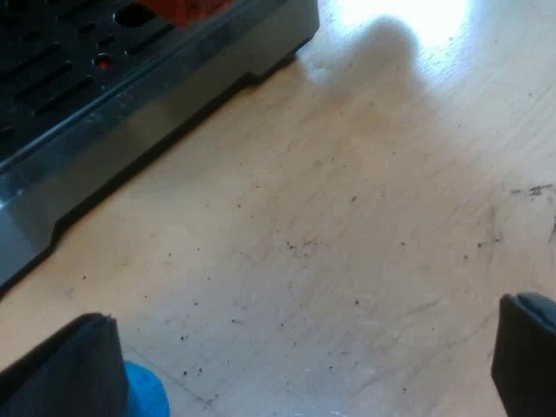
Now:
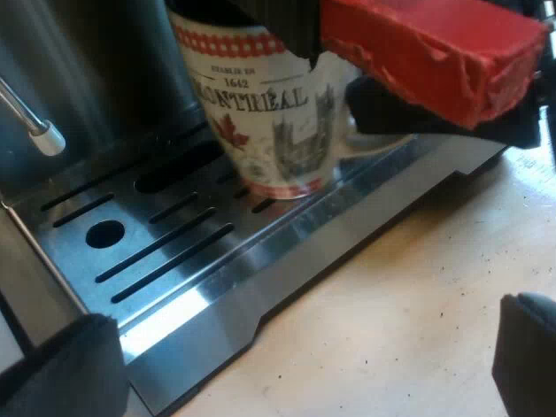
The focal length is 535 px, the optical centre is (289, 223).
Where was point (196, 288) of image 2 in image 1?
out of view
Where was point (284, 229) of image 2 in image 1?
[73, 133]
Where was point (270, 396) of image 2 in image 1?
[75, 296]
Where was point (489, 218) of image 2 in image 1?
[282, 116]
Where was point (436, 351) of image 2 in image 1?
[233, 238]
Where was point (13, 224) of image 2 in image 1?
out of view
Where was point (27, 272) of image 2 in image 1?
out of view
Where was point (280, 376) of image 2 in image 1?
[84, 277]
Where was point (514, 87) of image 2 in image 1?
out of view
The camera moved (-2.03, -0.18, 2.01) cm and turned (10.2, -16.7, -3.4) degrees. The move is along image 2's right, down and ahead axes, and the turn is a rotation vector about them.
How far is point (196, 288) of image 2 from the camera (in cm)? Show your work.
In image 1: out of view, so can't triangulate
Depth ≈ 24.2 cm
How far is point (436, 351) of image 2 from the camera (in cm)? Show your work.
In image 1: (233, 238)
Lens distortion: small
Without the rotation = (233, 238) rotated by (-10.2, 16.7, 3.4) degrees = (387, 338)
Parallax in x = 387 - 436 = -49 px
Pixels from centre = 387 - 289 = 98 px
Depth = (focal length · move right - pixels from centre · move ahead) / parallax = (535 · (-2.03) - 98 · 2.01) / (-49) = (-1086.05 - 196.98) / (-49) = -1283.03 / (-49) = 26.2 cm
